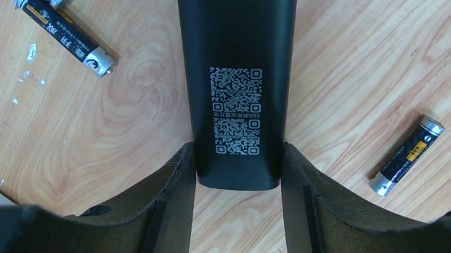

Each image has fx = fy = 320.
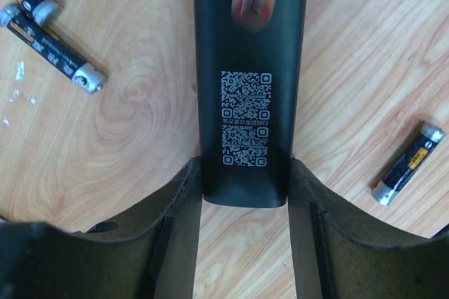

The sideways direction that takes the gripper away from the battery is left.
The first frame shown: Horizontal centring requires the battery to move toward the right.
